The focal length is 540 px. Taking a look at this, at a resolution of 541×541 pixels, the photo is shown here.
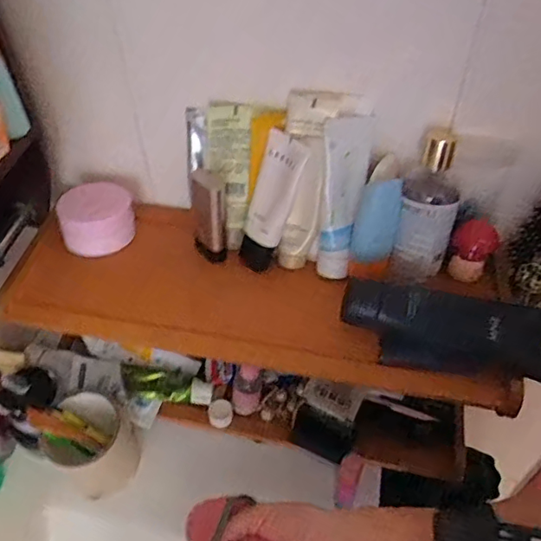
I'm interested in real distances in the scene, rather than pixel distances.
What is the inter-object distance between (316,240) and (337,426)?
21.3 centimetres

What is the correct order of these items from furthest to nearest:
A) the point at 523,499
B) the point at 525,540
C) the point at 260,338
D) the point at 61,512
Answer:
the point at 61,512, the point at 260,338, the point at 523,499, the point at 525,540

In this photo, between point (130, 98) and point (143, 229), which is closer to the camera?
point (130, 98)

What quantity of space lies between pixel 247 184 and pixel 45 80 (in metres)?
0.233

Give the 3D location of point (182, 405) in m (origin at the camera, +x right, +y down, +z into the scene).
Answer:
(-0.103, 0.155, 0.604)

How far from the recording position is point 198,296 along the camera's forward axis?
1.733ft

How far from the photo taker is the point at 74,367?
59.9 centimetres

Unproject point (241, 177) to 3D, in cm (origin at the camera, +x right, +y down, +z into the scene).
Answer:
(-3.1, -9.2, 53.6)

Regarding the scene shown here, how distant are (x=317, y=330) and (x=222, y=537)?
0.199 metres

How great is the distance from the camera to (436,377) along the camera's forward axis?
477 millimetres

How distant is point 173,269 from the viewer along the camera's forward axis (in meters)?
0.561

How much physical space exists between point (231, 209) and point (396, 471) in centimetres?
33.0

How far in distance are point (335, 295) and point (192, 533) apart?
0.827 ft

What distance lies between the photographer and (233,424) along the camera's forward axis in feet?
1.970

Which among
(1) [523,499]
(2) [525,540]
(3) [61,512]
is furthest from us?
(3) [61,512]

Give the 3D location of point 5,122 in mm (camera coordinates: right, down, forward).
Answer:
(-233, -129, 451)

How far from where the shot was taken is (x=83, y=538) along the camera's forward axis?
1.845 ft

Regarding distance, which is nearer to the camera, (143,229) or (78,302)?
(78,302)

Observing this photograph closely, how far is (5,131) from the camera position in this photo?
1.477ft

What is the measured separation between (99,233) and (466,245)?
0.363 metres

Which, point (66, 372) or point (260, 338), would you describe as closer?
point (260, 338)

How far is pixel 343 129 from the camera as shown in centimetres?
48.9

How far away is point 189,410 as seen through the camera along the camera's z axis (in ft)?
1.977
